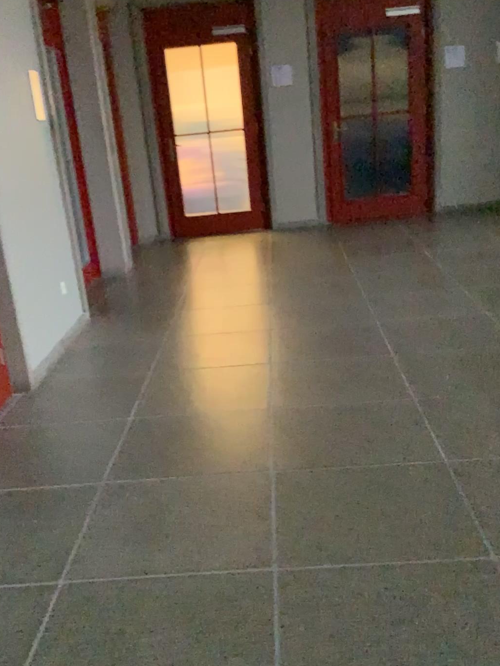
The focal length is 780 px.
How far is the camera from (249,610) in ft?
7.41

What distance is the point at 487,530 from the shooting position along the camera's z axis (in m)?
2.57

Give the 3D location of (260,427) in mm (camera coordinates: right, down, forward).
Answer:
(47, 431, 3527)

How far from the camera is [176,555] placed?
102 inches

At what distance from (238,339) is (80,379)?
1011 mm

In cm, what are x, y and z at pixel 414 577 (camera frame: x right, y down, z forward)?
(50, 75, 235)

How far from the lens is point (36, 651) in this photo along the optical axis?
7.06 ft

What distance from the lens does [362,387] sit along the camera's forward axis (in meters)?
3.88

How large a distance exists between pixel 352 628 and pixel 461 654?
0.30 m

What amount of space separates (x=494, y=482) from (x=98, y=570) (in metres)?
1.46

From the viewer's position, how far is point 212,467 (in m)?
3.18

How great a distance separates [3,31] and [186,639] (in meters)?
3.73

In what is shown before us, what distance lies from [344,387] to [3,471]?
1.68m

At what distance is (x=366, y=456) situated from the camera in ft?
10.4

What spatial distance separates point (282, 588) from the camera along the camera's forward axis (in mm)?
2351

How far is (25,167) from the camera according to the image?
470 cm

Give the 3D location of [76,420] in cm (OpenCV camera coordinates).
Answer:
(-85, 43, 380)
